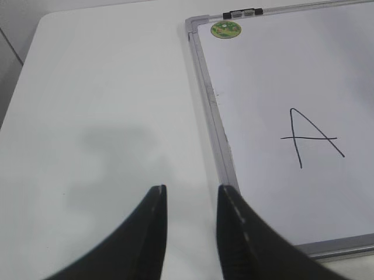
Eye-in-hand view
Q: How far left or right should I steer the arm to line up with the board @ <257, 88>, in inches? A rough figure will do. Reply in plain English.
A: The sideways correction needed to align the end effector with the board @ <257, 88> is 4 in to the right.
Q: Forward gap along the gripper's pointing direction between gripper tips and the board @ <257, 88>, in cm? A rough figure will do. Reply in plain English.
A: Counting only the direction the gripper points, the board @ <257, 88> is ahead of the jaw tips by 29 cm.
